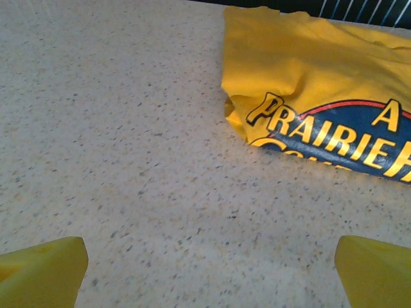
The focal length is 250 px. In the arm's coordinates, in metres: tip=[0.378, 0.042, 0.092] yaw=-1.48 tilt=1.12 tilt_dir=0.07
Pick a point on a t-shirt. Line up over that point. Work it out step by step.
T-shirt: at (308, 70)
Where the gripper would land: (204, 291)
Offset right in the image: about 0.081 m
Offset up in the image: about 0.145 m
Image right, in the arm's axes = (cos(yaw), sin(yaw)) = (cos(-1.48), sin(-1.48)) = (0.091, -0.996)
Image up, in the arm's axes = (-sin(yaw), cos(yaw)) = (0.996, 0.091)
Move = offset right * image right + offset up * image up = 0.081 * (0.091, -0.996) + 0.145 * (0.996, 0.091) = (0.152, -0.067) m
Target = tip + move = (0.378, 0.042) + (0.152, -0.067) = (0.530, -0.025) m
Distance to move = sqrt(0.152^2 + (-0.067)^2) = 0.166 m
Lined up already (within 0.02 m)? 0.166 >= 0.02, so no
